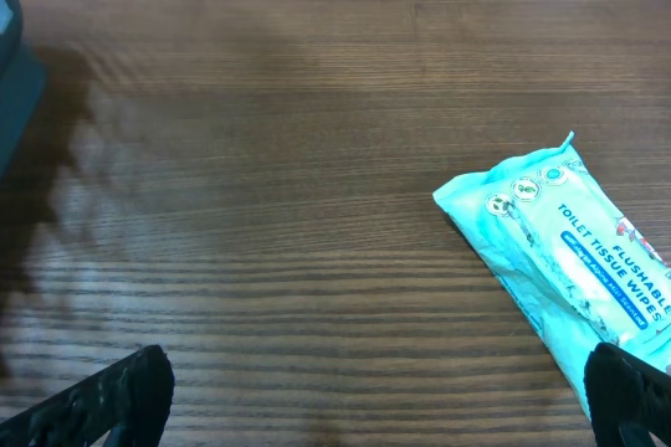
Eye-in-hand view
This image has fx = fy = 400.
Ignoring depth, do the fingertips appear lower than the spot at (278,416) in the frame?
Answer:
No.
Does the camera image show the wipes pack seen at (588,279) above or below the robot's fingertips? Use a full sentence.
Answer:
In the camera image, the wipes pack seen at (588,279) is above the robot's fingertips.
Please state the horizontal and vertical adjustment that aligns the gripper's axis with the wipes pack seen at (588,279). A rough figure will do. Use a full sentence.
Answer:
To line the gripper up with the wipes pack seen at (588,279) in its own frame, it should move 9 centimetres to the right and 3 centimetres down.
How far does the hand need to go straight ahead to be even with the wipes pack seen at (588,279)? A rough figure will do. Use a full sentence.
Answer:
For the fingertips to be even with the wipes pack seen at (588,279), the arm must advance 8 centimetres.
